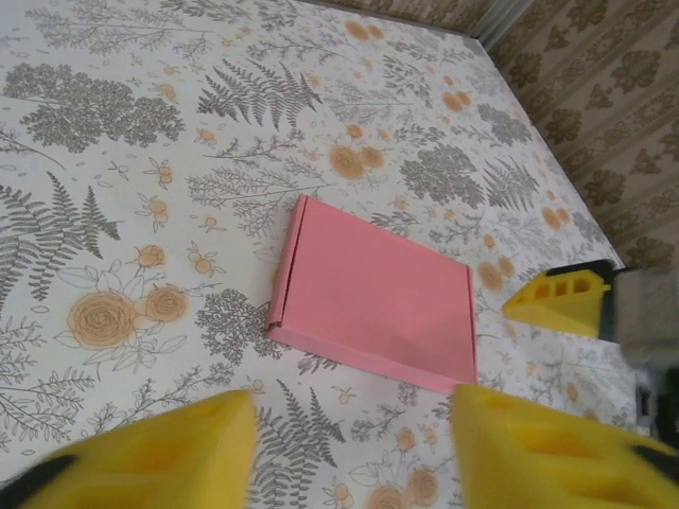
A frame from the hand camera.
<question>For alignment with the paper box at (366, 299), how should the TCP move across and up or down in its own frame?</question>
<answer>17 millimeters to the right; 119 millimeters down</answer>
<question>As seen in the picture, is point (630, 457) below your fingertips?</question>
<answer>yes</answer>
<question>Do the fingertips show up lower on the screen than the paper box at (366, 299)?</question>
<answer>yes</answer>
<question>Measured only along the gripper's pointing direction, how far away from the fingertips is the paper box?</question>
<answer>236 millimeters</answer>
